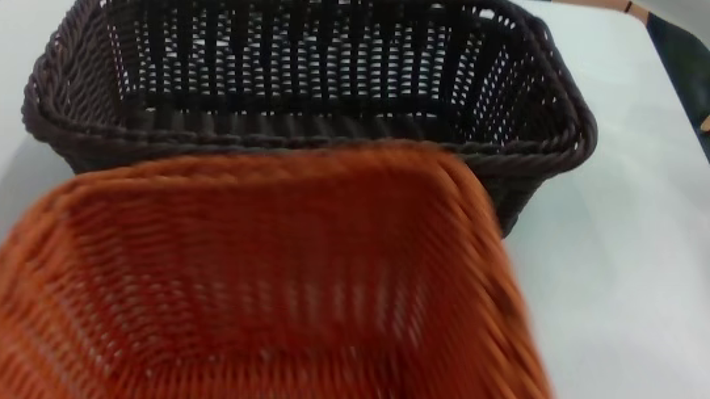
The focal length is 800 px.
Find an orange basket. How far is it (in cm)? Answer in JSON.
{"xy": [239, 299], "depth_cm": 36.3}
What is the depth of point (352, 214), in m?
0.340
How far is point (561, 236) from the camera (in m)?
0.483
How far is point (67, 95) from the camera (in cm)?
42.5
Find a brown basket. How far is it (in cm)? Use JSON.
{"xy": [303, 63], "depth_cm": 54.4}
